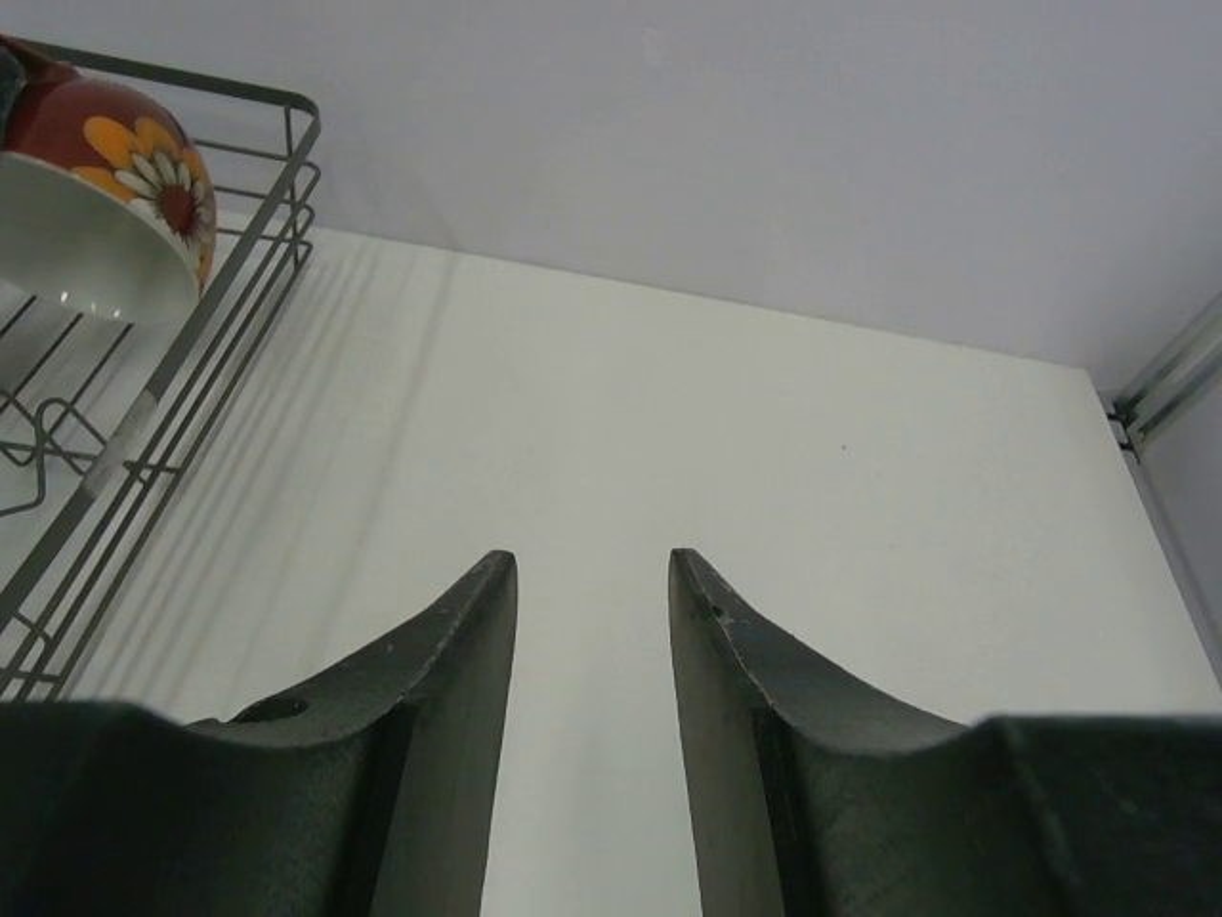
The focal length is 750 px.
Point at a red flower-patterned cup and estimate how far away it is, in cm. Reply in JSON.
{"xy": [107, 201], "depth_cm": 31.7}
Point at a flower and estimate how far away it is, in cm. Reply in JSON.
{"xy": [159, 176], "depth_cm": 33.1}
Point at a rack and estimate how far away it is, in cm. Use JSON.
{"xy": [96, 400], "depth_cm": 41.7}
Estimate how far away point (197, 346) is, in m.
0.45
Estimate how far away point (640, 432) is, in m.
0.46
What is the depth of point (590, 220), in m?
0.51
